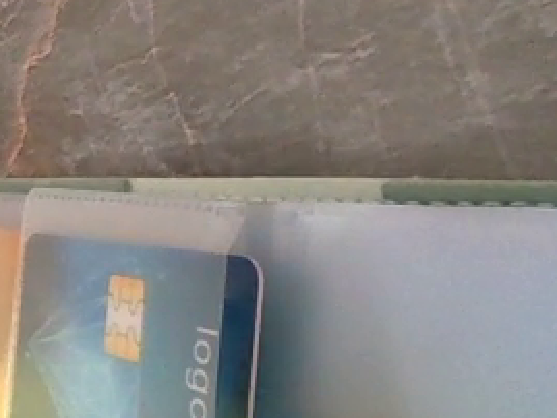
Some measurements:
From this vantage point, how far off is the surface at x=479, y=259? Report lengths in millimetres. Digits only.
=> 93
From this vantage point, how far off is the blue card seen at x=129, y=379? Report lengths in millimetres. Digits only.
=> 113
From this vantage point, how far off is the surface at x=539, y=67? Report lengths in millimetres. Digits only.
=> 94
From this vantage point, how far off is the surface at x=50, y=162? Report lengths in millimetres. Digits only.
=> 140
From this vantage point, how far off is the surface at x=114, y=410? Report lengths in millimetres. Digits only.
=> 115
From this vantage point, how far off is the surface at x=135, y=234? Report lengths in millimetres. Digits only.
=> 116
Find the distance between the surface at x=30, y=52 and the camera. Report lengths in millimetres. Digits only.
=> 143
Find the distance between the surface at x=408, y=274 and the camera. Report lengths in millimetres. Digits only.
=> 97
